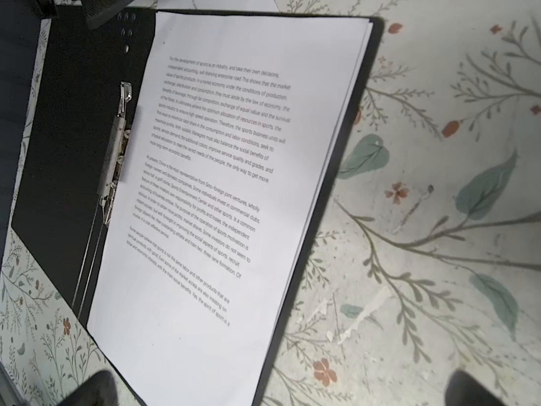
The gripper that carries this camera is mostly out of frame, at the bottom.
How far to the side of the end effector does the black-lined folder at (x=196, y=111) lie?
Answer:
That's 66 millimeters left.
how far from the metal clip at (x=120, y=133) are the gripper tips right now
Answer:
I'd put it at 274 millimeters.
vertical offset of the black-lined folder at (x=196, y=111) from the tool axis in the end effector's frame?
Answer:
I'd say 28 millimeters up.
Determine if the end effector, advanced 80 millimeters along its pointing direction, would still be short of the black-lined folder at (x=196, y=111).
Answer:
yes
